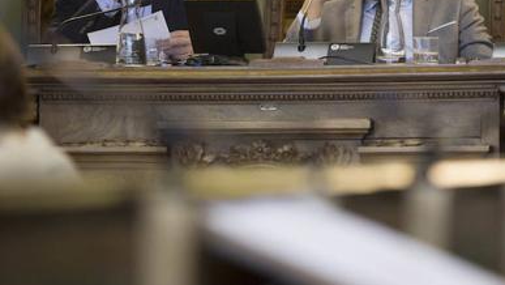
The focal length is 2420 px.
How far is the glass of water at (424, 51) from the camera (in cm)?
666.9
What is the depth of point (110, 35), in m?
7.13
